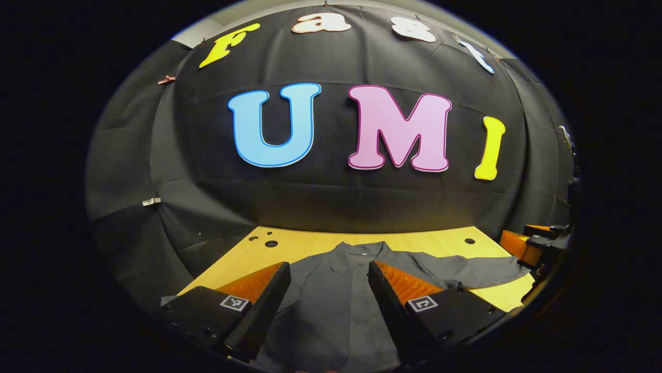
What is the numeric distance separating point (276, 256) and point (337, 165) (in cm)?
41.5

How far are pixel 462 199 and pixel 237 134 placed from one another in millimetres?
914

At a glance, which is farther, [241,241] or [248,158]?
[241,241]

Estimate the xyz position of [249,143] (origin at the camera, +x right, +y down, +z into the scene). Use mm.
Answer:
(-282, -184, 502)

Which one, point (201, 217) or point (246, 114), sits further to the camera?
point (201, 217)

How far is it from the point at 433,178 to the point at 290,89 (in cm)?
58.6

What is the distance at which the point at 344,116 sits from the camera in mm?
451

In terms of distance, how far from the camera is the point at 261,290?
0.09 metres

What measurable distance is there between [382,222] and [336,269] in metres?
0.28

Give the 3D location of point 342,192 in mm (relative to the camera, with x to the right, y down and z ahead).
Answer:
(39, 8, 572)

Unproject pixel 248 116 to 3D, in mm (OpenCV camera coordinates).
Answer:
(-280, -285, 461)

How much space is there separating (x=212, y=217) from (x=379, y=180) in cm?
76.3

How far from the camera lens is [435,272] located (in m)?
0.36

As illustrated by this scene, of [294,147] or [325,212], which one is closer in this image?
[294,147]

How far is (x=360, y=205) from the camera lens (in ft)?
1.94

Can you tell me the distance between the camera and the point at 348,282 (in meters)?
0.39

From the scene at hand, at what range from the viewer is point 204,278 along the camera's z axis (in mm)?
346

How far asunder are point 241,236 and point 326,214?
0.42m

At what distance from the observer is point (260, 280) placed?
10.8cm

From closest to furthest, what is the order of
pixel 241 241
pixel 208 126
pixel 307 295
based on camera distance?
pixel 307 295
pixel 208 126
pixel 241 241

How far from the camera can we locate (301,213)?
0.64m

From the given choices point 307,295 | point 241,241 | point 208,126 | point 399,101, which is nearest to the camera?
point 307,295

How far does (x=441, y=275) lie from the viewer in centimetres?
34.0
